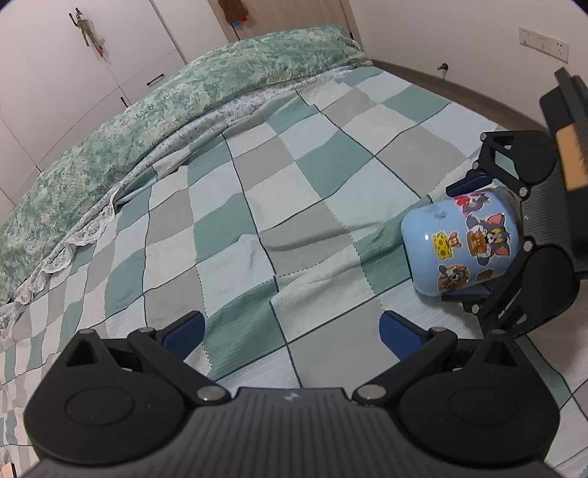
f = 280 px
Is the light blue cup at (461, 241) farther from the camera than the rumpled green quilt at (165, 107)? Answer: no
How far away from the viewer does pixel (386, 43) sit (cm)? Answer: ~147.2 centimeters
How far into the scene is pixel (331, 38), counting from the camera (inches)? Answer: ~25.6 inches
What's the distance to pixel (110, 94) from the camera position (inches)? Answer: ~49.9 inches
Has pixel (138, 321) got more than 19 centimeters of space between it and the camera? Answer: yes
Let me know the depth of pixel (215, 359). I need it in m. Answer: ~0.263 meters
